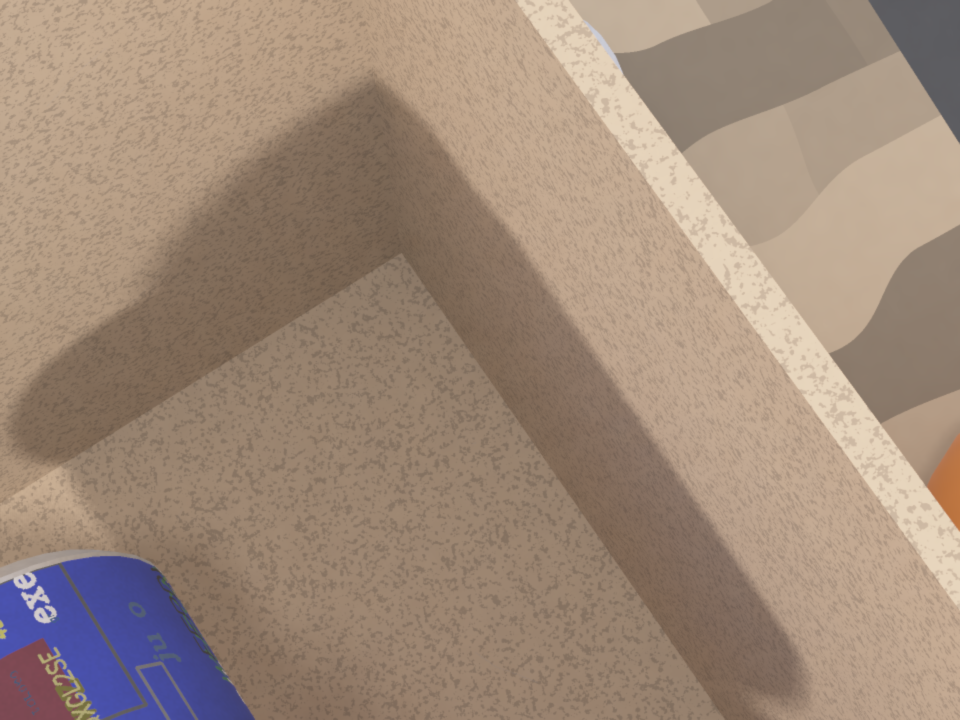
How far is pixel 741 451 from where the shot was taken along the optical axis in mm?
429

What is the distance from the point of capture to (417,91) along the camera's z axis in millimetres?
496

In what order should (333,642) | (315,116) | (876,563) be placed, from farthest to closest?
(333,642), (315,116), (876,563)

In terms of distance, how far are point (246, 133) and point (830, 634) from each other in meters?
0.144

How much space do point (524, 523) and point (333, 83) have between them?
0.121 m

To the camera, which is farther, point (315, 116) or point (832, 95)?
point (832, 95)

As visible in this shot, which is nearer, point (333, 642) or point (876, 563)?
point (876, 563)

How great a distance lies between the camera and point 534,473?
0.600 metres

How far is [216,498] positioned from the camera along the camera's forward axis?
1.969ft

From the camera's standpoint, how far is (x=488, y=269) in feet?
1.748

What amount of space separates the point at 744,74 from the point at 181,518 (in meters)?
0.157

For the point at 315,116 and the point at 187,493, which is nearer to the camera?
the point at 315,116

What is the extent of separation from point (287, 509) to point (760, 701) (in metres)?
0.117

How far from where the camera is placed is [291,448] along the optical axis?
1.978ft

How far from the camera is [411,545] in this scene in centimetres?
59.6

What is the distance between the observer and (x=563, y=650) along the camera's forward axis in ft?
1.930

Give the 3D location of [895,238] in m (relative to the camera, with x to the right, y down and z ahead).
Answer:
(0.089, -0.026, 0.617)

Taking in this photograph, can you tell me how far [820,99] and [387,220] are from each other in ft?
0.339

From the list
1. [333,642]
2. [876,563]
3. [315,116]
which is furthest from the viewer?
[333,642]

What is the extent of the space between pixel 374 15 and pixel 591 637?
0.514 feet

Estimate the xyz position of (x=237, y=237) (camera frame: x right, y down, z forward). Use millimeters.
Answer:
(-47, -24, 553)

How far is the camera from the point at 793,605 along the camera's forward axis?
45.9 centimetres

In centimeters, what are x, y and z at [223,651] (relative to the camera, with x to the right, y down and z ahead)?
(-5.3, 6.0, 59.0)
